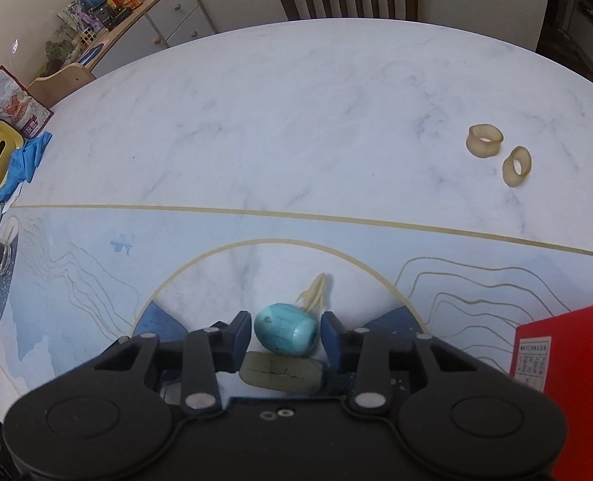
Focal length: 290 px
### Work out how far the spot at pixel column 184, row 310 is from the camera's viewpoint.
Approximately 8.1 in.

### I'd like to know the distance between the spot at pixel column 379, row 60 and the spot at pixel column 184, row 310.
Around 12.0 in, point to point.

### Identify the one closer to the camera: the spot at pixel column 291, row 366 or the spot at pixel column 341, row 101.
The spot at pixel column 291, row 366, I think.

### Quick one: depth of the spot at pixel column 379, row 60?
Estimated at 10.0 in.

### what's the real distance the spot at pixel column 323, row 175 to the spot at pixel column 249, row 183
Roughly 2.4 in in a straight line.

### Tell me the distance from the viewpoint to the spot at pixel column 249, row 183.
Looks like 9.1 in.

